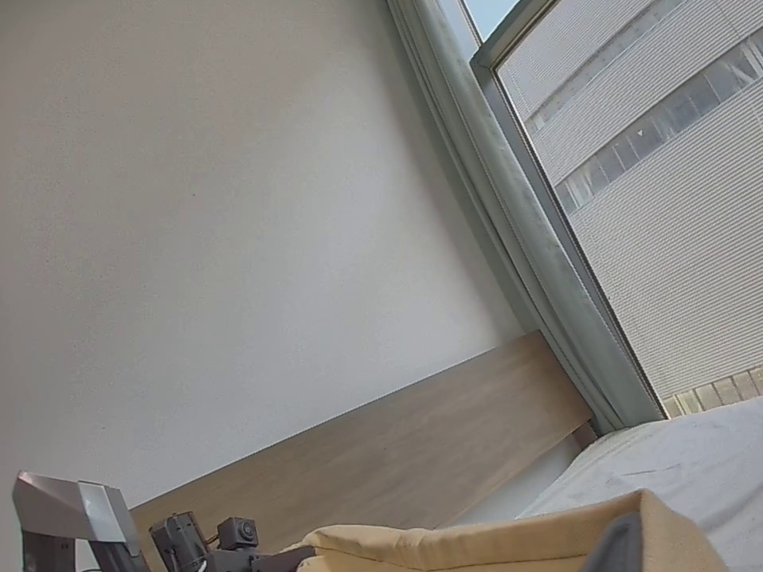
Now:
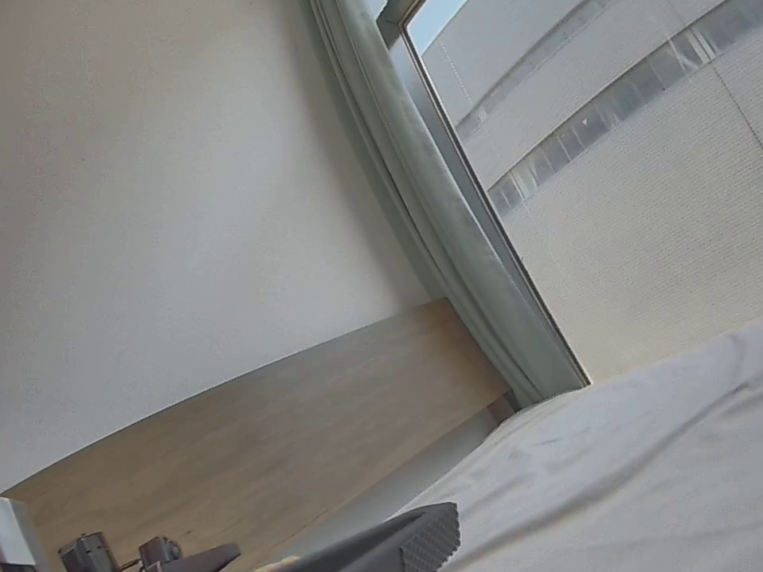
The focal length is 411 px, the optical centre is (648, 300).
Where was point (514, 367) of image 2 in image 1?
[598, 395]
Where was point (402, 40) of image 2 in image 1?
[495, 84]
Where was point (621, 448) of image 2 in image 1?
[719, 488]
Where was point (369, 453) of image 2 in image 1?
[477, 472]
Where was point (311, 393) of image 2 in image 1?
[427, 419]
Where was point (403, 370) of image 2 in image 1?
[504, 398]
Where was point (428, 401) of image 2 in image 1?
[525, 425]
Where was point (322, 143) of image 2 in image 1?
[422, 182]
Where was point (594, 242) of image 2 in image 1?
[678, 290]
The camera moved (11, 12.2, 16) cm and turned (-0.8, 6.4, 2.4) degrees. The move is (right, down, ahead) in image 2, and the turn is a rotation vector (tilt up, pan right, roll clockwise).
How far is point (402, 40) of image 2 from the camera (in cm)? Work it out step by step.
In image 1: (495, 84)
Lens distortion: too large to triangulate
Depth ≈ 132.8 cm
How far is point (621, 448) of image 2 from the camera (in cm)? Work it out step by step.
In image 1: (719, 488)
Lens distortion: too large to triangulate
Depth ≈ 61.2 cm
